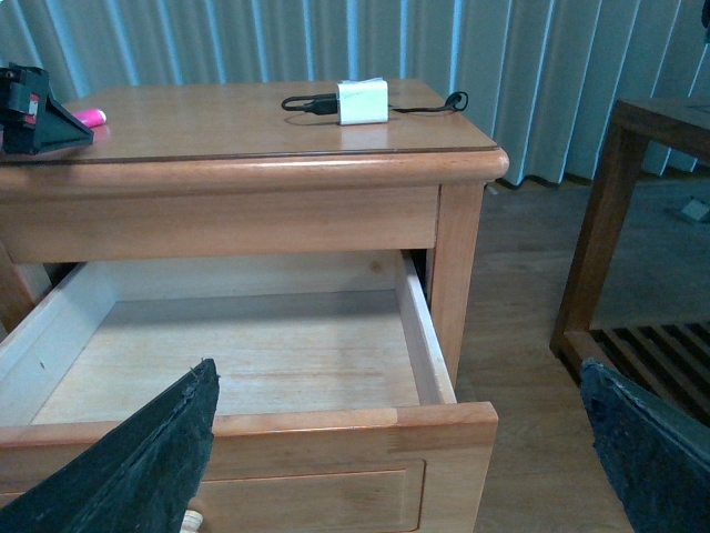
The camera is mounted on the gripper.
1. Before grasping the drawer near (x=344, y=433), what lateral and vertical alignment move is needed in centimeters?
Go 1.5 centimetres left and 12.6 centimetres down.
2. What's the distance to the drawer near (x=344, y=433) from the camera position in centimeters?
The depth is 23.9 centimetres.
